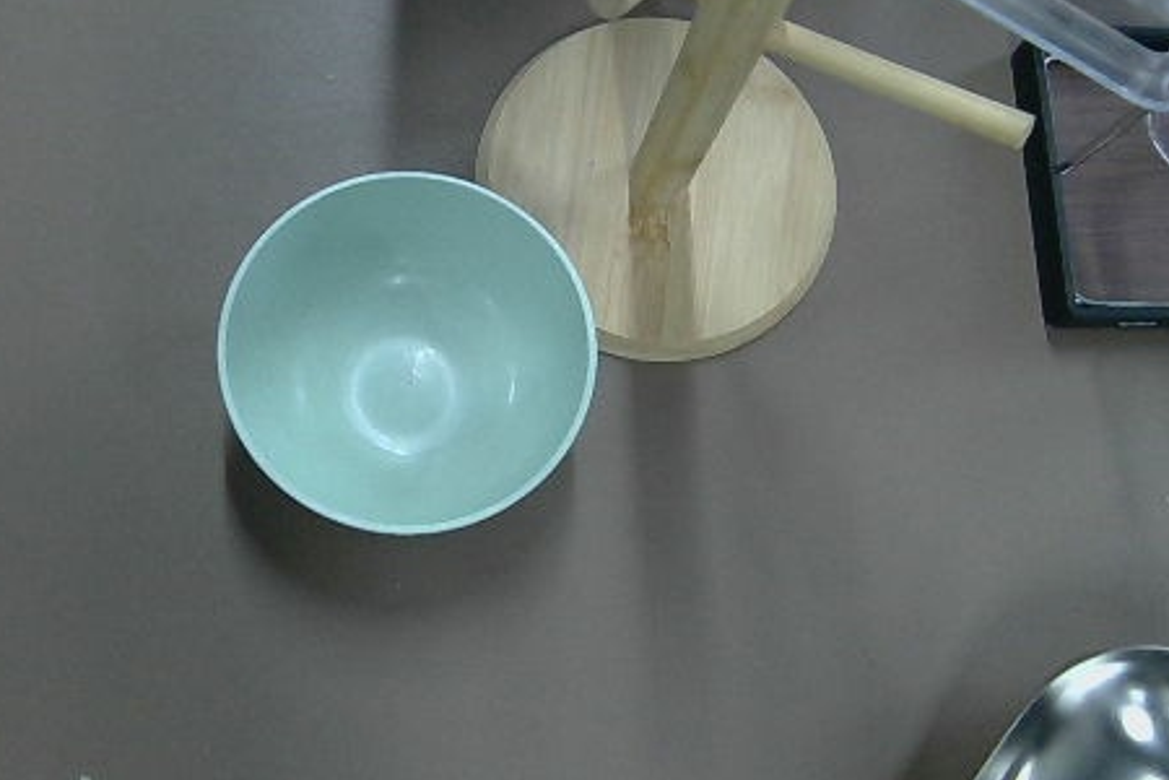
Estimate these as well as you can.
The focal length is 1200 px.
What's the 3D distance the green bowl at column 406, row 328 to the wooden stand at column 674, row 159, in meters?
about 0.121 meters
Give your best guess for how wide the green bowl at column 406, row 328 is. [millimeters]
about 134 millimeters
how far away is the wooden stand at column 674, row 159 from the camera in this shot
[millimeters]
about 451 millimeters
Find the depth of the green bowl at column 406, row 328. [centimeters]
about 47.5 centimeters
